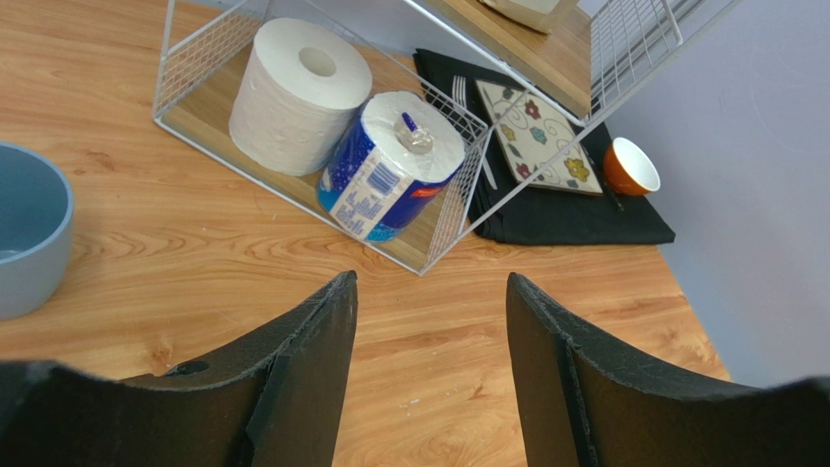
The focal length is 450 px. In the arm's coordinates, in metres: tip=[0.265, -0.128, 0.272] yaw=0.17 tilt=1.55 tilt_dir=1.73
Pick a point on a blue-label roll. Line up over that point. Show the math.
Blue-label roll: at (391, 168)
Spot straight below the gripper: (249, 445)
Offset right in the picture ≈ 0.039 m
Offset up in the picture ≈ 0.196 m
Picture right, in the arm's axes = (cos(yaw), sin(yaw)) = (cos(0.17), sin(0.17)) = (0.986, 0.169)
Picture up, in the arm's axes = (-sin(yaw), cos(yaw)) = (-0.169, 0.986)
Move = offset right * picture right + offset up * picture up = 0.039 * (0.986, 0.169) + 0.196 * (-0.169, 0.986) = (0.005, 0.200) m
Goal = tip + move = (0.265, -0.128) + (0.005, 0.200) = (0.270, 0.072) m
Distance to move = sqrt(0.005^2 + 0.200^2) = 0.200 m
Lined up already (within 0.02 m)? 0.200 >= 0.02, so no
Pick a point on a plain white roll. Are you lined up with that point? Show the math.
Plain white roll: at (305, 89)
Spot straight below the gripper: (249, 445)
Offset right in the picture ≈ -0.045 m (measured in the arm's xy plane; from this camera angle, the point appears right of the landing spot)
Offset up in the picture ≈ 0.249 m
Picture right, in the arm's axes = (cos(yaw), sin(yaw)) = (cos(0.17), sin(0.17)) = (0.986, 0.169)
Picture up, in the arm's axes = (-sin(yaw), cos(yaw)) = (-0.169, 0.986)
Move = offset right * picture right + offset up * picture up = -0.045 * (0.986, 0.169) + 0.249 * (-0.169, 0.986) = (-0.086, 0.238) m
Goal = tip + move = (0.265, -0.128) + (-0.086, 0.238) = (0.179, 0.110) m
Distance to move = sqrt((-0.086)^2 + 0.238^2) = 0.253 m
Lined up (within 0.02 m)? 0.253 >= 0.02, so no
